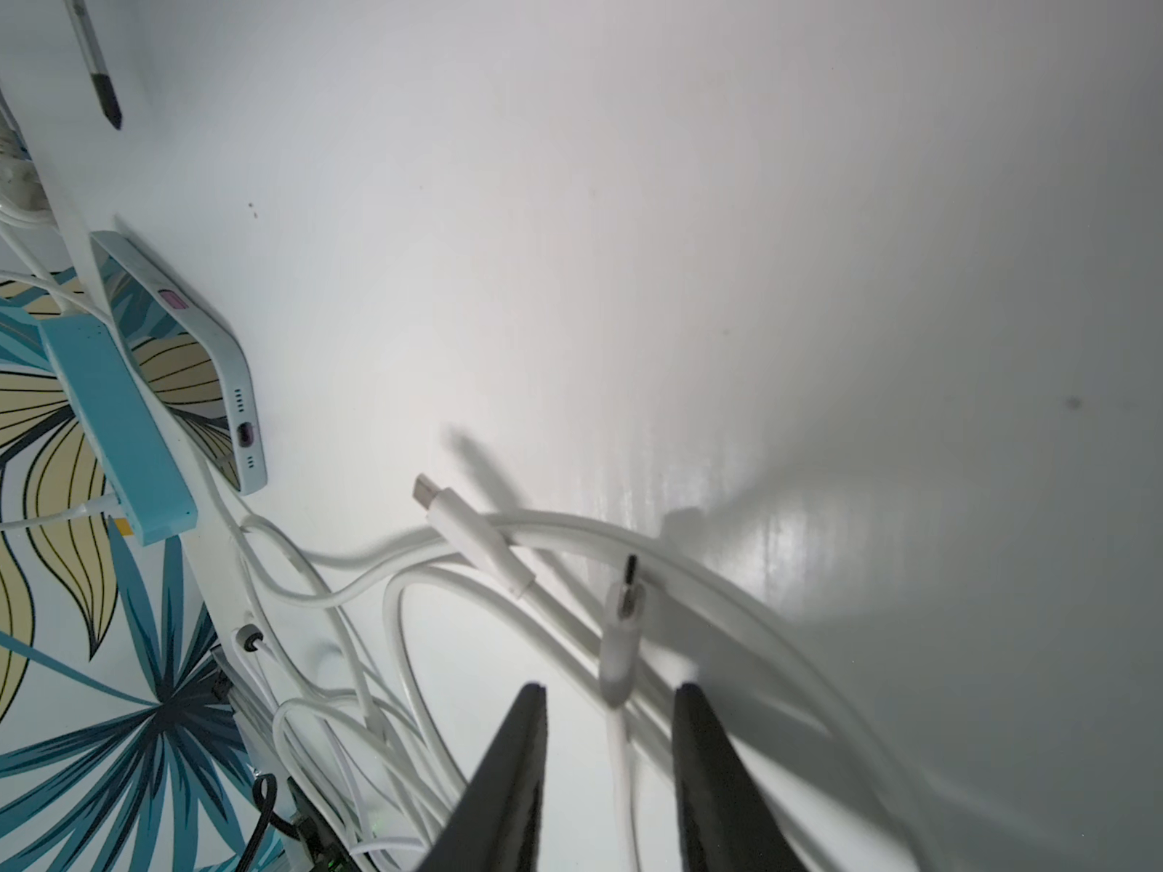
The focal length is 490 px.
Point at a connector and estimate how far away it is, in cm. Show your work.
Pixel: (621, 640)
Endpoints: (612, 708), (629, 556)
Apparent size = sqrt((629 - 612)^2 + (708 - 556)^2) = 153 px
Actual size ≈ 2.8 cm
Distance = focal length * actual size / apparent size = 490 * 2.8 / 153 = 9.0 cm
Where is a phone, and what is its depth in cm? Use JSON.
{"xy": [190, 361], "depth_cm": 20.9}
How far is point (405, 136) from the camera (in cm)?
9.7
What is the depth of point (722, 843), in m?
0.060
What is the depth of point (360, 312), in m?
0.129
